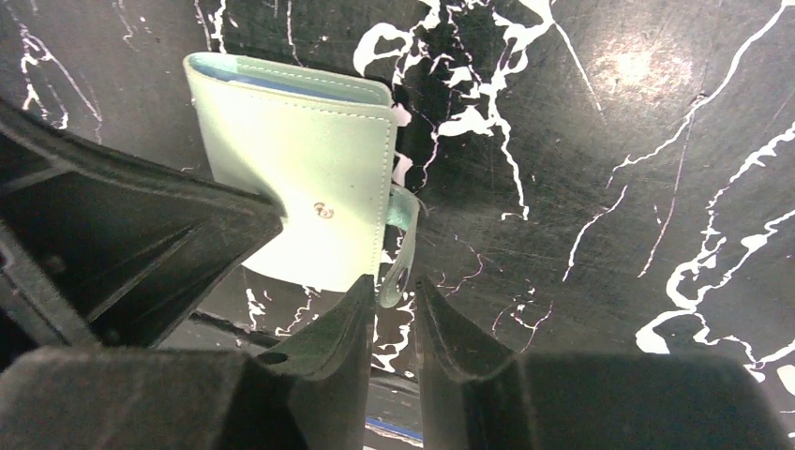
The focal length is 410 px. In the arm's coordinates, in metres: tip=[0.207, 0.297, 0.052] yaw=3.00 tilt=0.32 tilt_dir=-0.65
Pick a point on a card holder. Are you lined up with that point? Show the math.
Card holder: pixel (299, 124)
Going straight down, the gripper lands at: (412, 229)
Gap right in the picture ≈ -0.040 m
Gap up in the picture ≈ 0.046 m
Picture right, in the arm's axes = (cos(yaw), sin(yaw)) = (cos(3.00), sin(3.00)) = (-0.990, 0.141)
Picture up, in the arm's axes = (-sin(yaw), cos(yaw)) = (-0.141, -0.990)
Move = gap right × picture right + gap up × picture up = -0.040 × (-0.990, 0.141) + 0.046 × (-0.141, -0.990) = (0.033, -0.051) m
Target = tip + move = (0.207, 0.297) + (0.033, -0.051) = (0.240, 0.246) m
Length of the move = √(0.033² + (-0.051)²) = 0.061 m
Lined up (within 0.02 m)? 0.061 ≥ 0.02, so no
